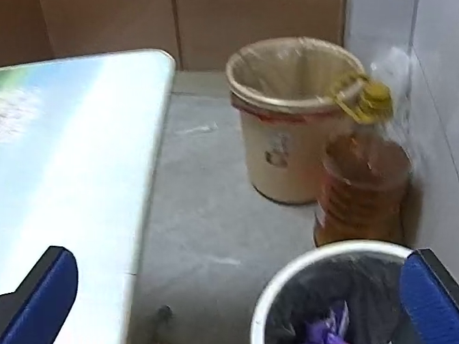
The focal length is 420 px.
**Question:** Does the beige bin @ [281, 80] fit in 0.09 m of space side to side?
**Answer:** no

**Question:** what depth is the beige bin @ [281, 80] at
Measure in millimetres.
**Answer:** about 927 mm

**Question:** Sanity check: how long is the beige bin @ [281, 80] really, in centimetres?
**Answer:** about 33.9 cm

